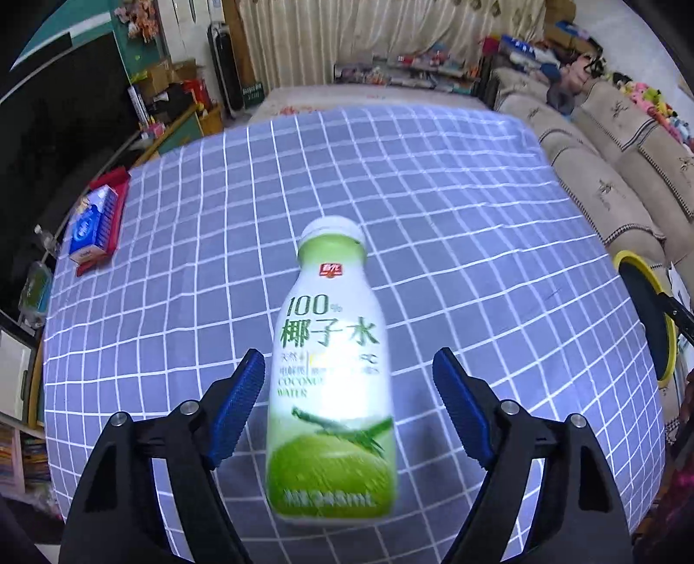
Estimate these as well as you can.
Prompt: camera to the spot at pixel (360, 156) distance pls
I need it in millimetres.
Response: 233 millimetres

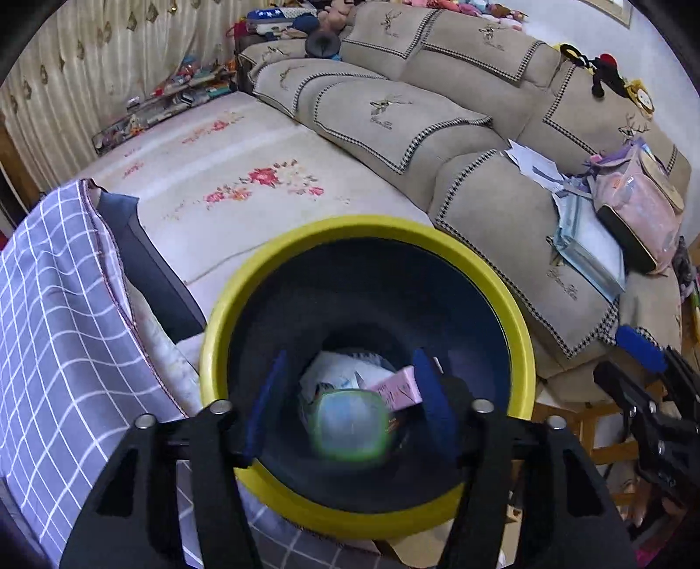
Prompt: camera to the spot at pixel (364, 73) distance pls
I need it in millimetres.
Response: 1136 millimetres

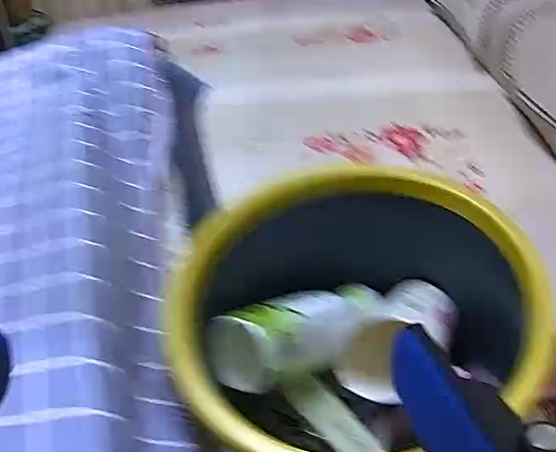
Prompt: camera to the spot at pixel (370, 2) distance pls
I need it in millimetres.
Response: 2048 millimetres

